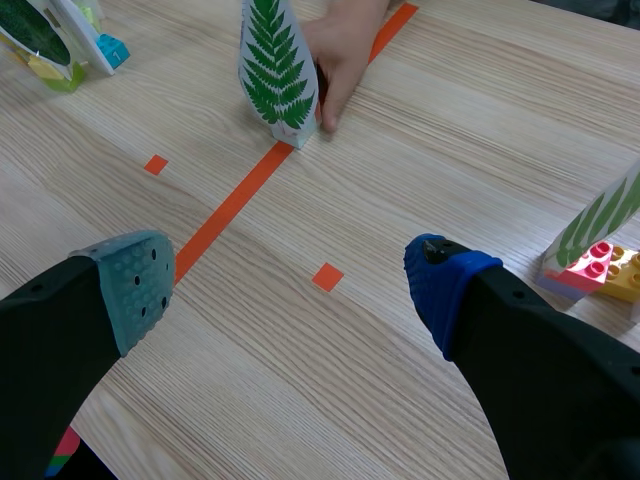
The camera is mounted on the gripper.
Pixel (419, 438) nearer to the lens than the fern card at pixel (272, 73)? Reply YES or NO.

YES.

